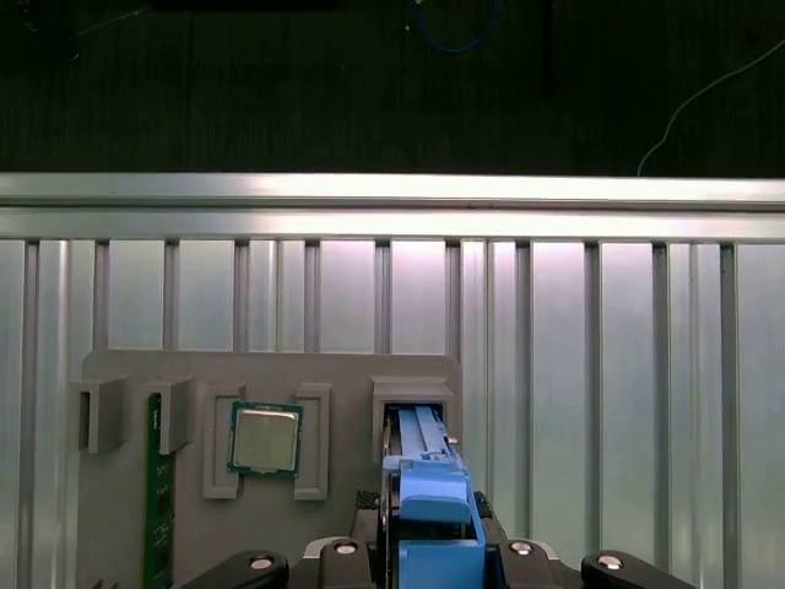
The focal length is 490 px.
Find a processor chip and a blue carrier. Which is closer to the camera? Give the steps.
Processor chip: pixel (265, 437), depth ≈ 24.9 cm
Blue carrier: pixel (427, 485), depth ≈ 12.0 cm
Depths: 12.0 < 24.9
Answer: blue carrier
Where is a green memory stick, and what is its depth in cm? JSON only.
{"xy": [155, 490], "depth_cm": 24.2}
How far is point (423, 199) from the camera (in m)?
0.273
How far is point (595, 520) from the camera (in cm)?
27.3
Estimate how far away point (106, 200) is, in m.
0.270
